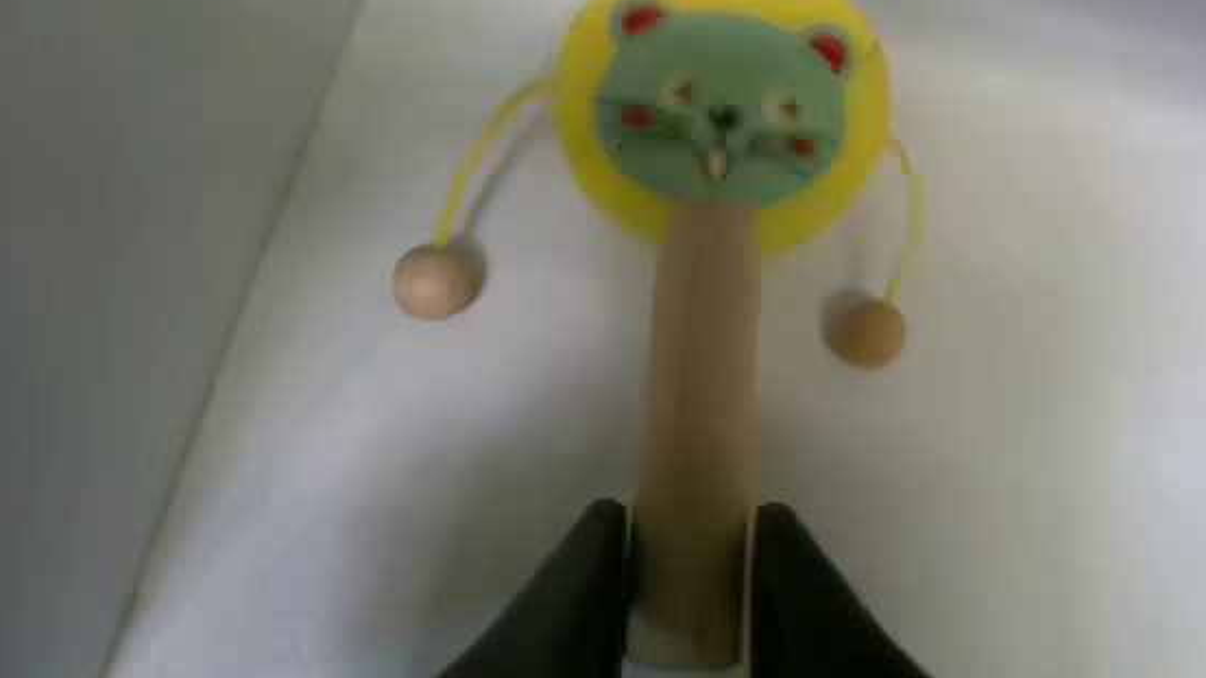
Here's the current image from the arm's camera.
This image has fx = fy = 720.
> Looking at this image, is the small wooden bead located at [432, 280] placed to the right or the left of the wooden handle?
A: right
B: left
B: left
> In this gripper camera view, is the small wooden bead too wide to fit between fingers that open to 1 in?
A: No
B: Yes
A: No
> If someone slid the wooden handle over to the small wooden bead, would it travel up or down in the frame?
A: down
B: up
B: up
